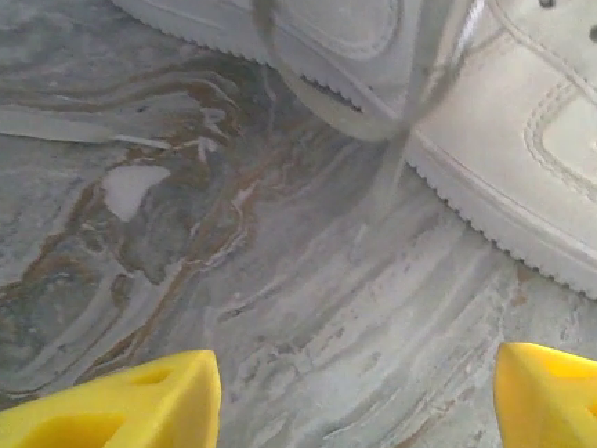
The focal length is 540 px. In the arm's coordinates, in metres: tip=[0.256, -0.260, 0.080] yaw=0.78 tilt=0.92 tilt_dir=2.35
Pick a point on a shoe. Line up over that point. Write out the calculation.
Shoe: pixel (576, 138)
Spot straight below the gripper: (354, 406)
Error right in the image ≈ 0.051 m
Error up in the image ≈ 0.051 m
Image right, in the arm's axes = (cos(yaw), sin(yaw)) = (cos(0.78), sin(0.78)) = (0.711, 0.703)
Image up, in the arm's axes = (-sin(yaw), cos(yaw)) = (-0.703, 0.711)
Move = error right × image right + error up × image up = 0.051 × (0.711, 0.703) + 0.051 × (-0.703, 0.711) = (0.000, 0.072) m
Target = tip + move = (0.256, -0.260) + (0.000, 0.072) = (0.256, -0.188) m
Length of the move = √(0.000² + 0.072²) = 0.072 m
Already lined up (within 0.02 m)? 0.072 ≥ 0.02, so no
